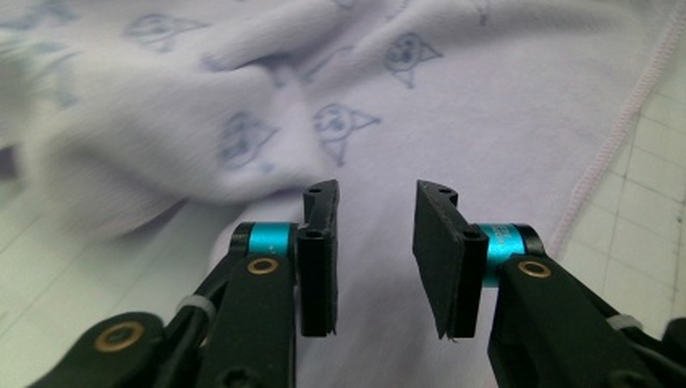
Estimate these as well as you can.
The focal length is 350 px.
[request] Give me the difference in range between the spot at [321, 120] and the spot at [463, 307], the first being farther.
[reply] The depth gap between the spot at [463, 307] and the farther spot at [321, 120] is 7.5 cm.
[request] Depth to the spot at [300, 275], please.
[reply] The spot at [300, 275] lies at roughly 7.5 cm from the camera.
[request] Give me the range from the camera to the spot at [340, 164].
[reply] The spot at [340, 164] sits 13.9 cm from the camera.
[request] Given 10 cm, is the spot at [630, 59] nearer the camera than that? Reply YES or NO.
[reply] NO
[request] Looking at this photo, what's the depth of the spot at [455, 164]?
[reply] Measured from the camera, the spot at [455, 164] is 14.2 cm away.
